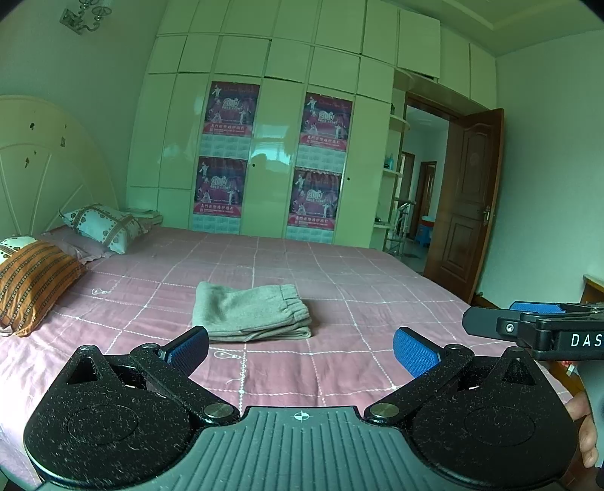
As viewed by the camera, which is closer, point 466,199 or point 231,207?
point 231,207

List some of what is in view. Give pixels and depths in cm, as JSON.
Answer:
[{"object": "door", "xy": [466, 212], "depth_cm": 260.4}, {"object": "pink checked bed", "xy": [378, 302], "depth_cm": 94.6}]

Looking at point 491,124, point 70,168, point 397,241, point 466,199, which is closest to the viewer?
point 70,168

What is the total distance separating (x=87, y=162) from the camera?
3.954 ft

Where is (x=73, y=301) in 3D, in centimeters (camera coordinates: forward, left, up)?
(60.5, 64.3, -11.3)

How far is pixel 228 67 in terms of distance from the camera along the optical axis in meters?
1.749

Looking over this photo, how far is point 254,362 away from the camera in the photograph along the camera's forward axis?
0.552 metres

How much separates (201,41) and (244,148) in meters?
1.014

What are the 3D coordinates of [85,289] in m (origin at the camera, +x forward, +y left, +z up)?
(0.687, 0.664, -0.084)

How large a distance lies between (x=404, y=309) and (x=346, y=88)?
1.873 meters

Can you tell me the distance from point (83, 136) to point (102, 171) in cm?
32.1

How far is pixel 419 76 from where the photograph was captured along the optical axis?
1.997 m

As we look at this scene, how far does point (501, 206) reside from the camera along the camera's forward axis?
224.6 cm

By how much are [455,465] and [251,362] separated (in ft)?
1.803

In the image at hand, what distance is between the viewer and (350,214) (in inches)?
90.63

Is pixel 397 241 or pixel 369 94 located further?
pixel 397 241

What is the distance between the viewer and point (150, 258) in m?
1.014

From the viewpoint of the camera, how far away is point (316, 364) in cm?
57.7
